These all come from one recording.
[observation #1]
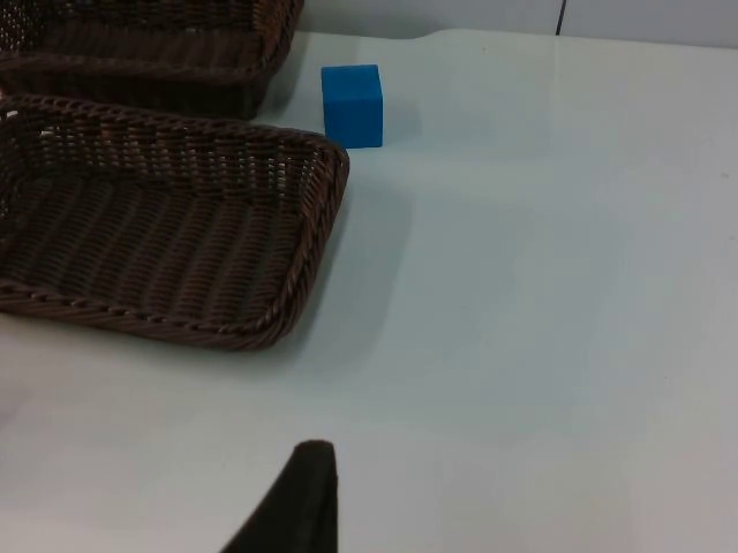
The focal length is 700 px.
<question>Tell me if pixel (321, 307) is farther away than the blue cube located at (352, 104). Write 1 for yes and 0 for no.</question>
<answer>0</answer>
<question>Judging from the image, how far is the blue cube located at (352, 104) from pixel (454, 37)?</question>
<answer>210 millimeters.</answer>
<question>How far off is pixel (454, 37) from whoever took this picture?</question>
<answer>719 millimeters.</answer>
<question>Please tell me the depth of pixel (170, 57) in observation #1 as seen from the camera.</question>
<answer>661 millimeters.</answer>
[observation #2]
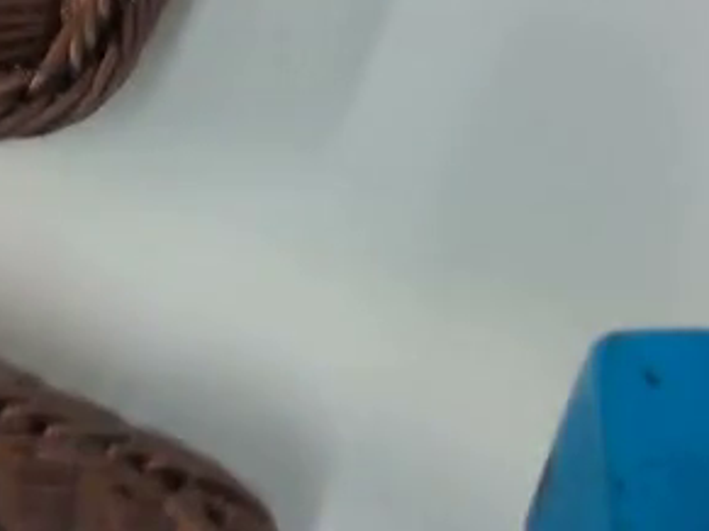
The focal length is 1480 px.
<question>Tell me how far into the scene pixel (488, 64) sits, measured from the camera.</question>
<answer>422 millimeters.</answer>
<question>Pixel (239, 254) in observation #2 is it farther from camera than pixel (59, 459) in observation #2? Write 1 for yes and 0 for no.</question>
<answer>1</answer>
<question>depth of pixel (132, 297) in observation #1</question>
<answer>480 millimeters.</answer>
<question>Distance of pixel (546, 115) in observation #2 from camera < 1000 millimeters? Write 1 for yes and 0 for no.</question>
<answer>1</answer>
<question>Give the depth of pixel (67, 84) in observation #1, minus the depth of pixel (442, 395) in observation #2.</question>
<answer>193 millimeters.</answer>
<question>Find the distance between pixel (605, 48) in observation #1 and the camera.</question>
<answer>704 millimeters.</answer>
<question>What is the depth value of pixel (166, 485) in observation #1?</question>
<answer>407 millimeters.</answer>
